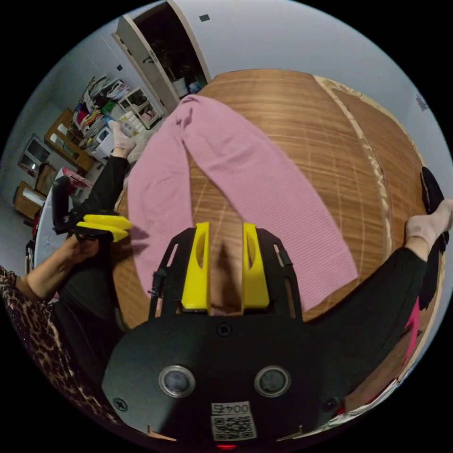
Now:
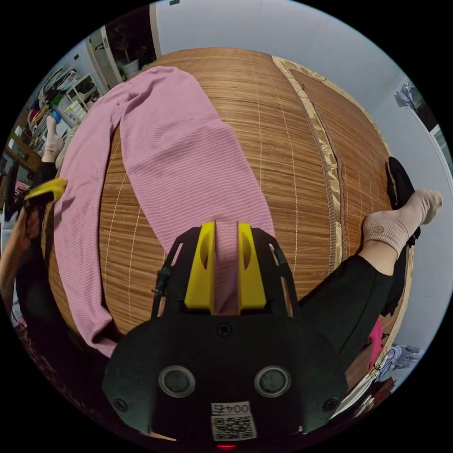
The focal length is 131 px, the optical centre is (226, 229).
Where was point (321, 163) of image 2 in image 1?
[371, 175]
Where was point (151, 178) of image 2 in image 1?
[261, 175]
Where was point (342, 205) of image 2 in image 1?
[389, 207]
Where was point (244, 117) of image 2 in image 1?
[316, 138]
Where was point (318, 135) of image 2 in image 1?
[367, 152]
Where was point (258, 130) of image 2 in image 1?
[328, 149]
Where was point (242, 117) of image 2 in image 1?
[315, 138]
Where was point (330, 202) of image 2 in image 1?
[381, 203]
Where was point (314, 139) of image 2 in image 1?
[364, 156]
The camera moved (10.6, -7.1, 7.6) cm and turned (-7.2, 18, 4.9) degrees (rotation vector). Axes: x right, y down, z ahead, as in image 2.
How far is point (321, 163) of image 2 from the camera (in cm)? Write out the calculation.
Same point in image 1: (371, 175)
Lens distortion: too large to triangulate
Depth ≈ 22.0 cm
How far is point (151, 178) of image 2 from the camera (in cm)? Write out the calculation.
Same point in image 1: (261, 175)
Lens distortion: too large to triangulate
Depth ≈ 19.1 cm
